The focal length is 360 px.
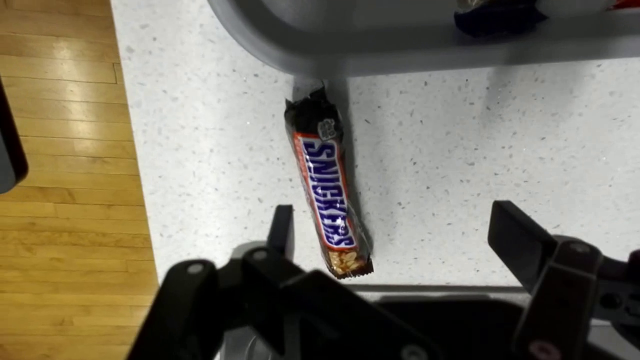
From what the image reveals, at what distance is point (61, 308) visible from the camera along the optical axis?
4.821 ft

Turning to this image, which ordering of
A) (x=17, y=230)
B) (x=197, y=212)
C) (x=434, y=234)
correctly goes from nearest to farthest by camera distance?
(x=197, y=212), (x=434, y=234), (x=17, y=230)

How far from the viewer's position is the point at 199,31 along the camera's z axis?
7.44 inches

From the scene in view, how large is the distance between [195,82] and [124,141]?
1091mm

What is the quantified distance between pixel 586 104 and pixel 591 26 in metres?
0.051

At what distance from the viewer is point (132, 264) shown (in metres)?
1.381

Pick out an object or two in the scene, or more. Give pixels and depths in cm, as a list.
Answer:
- wooden floor [75, 209]: 124.9 cm

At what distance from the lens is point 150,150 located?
21.8cm

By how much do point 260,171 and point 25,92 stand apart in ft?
3.883

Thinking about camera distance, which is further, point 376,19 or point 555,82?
point 555,82

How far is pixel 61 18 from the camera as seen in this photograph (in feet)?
3.147

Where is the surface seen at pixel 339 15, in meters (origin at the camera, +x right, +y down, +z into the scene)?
(0.008, -0.082, 0.187)

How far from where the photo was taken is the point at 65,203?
4.048 feet

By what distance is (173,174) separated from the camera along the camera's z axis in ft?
0.742

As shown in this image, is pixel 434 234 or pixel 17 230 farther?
pixel 17 230

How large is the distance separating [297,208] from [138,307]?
1.539 meters

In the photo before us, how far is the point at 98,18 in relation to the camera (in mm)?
966

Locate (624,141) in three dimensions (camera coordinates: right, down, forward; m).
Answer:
(0.195, -0.022, 0.236)
